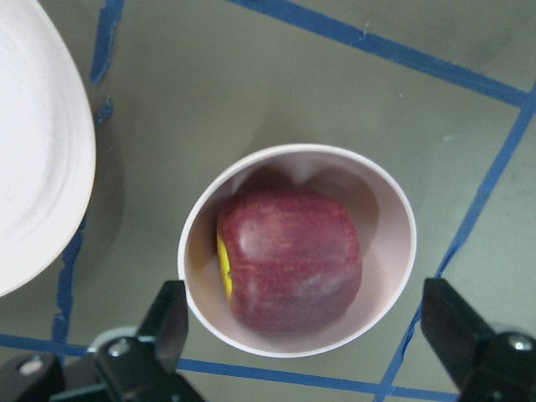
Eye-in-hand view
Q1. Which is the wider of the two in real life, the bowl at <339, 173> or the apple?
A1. bowl

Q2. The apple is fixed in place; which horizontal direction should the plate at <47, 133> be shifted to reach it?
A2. right

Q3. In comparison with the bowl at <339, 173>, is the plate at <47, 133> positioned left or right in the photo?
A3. left

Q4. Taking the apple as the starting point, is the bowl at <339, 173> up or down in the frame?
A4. up

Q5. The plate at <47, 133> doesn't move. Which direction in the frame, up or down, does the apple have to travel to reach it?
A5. up

